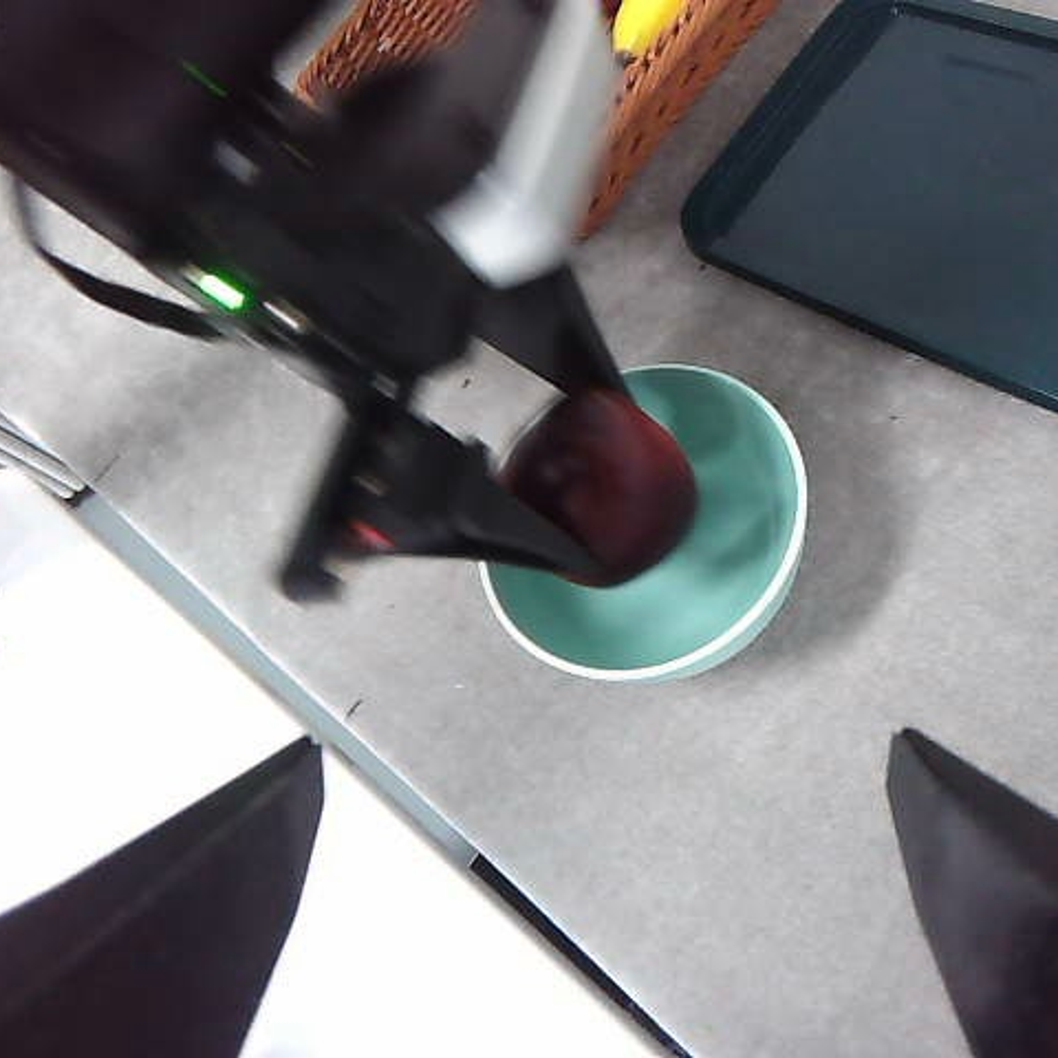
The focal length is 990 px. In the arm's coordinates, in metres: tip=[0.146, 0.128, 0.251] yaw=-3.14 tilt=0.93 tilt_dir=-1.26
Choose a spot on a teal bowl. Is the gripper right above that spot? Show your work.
Teal bowl: pixel (693, 611)
Where the gripper would land: (880, 952)
Error right in the picture ~ -0.051 m
Error up in the picture ~ 0.115 m
Picture right, in the arm's axes = (cos(yaw), sin(yaw)) = (cos(-3.14), sin(-3.14)) = (-1.000, -0.002)
Picture up, in the arm's axes = (-sin(yaw), cos(yaw)) = (0.002, -1.000)
Move = error right * picture right + error up * picture up = -0.051 * (-1.000, -0.002) + 0.115 * (0.002, -1.000) = (0.051, -0.115) m
Goal = tip + move = (0.146, 0.128) + (0.051, -0.115) = (0.197, 0.013) m
Distance to move = sqrt(0.051**2 + (-0.115)**2) = 0.126 m
Lined up (within 0.02 m)? 0.126 >= 0.02, so no
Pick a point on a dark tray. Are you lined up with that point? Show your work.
Dark tray: pixel (1045, 203)
Where the gripper would land: (880, 952)
Error right in the picture ~ 0.098 m
Error up in the picture ~ 0.270 m
Picture right, in the arm's axes = (cos(yaw), sin(yaw)) = (cos(-3.14), sin(-3.14)) = (-1.000, -0.002)
Picture up, in the arm's axes = (-sin(yaw), cos(yaw)) = (0.002, -1.000)
Move = error right * picture right + error up * picture up = 0.098 * (-1.000, -0.002) + 0.270 * (0.002, -1.000) = (-0.097, -0.270) m
Goal = tip + move = (0.146, 0.128) + (-0.097, -0.270) = (0.049, -0.142) m
Distance to move = sqrt((-0.097)**2 + (-0.270)**2) = 0.287 m
Lined up (within 0.02 m)? 0.287 >= 0.02, so no
